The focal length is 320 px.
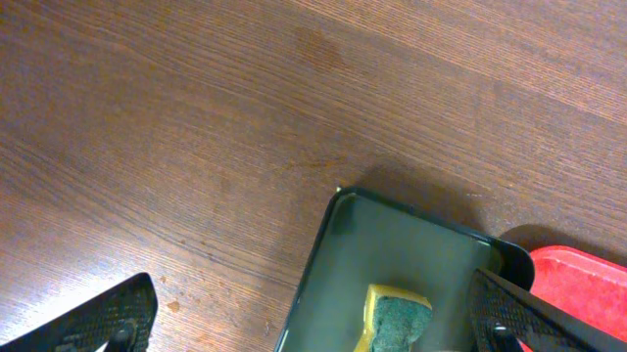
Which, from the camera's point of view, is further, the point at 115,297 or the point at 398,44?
the point at 398,44

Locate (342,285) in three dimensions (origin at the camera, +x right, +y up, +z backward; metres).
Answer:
(0.027, -0.105, -0.309)

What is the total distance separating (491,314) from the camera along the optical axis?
84mm

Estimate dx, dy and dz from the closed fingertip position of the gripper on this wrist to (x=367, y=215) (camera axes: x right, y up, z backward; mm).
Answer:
(52, -4, -214)

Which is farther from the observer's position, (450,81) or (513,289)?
(450,81)

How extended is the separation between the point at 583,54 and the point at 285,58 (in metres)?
0.298

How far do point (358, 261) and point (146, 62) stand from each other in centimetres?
29.1

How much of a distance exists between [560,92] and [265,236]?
327 millimetres

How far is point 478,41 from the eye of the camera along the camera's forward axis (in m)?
0.316

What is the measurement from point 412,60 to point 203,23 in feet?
0.702

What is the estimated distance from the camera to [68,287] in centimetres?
31.5

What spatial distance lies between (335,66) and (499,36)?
167 millimetres

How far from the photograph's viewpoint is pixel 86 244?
0.316m

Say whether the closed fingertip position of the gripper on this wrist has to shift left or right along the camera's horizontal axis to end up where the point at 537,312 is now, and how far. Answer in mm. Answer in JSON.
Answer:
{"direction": "right", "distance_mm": 49}

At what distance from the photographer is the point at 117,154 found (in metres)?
0.317

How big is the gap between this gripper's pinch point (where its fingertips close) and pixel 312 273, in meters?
0.221

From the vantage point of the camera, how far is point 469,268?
1.010 feet

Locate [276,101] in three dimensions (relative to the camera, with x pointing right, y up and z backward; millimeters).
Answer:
(-38, 75, -317)

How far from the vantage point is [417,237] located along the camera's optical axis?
30.9cm

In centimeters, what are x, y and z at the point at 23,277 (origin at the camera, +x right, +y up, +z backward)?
(-29.3, -10.1, -31.6)

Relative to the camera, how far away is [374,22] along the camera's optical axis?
1.041 feet

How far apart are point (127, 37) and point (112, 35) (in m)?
0.016

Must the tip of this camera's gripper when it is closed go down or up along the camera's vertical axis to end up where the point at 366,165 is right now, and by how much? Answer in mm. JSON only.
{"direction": "up", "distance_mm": 45}

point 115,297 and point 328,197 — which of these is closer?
point 115,297

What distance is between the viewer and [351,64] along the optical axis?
317 mm
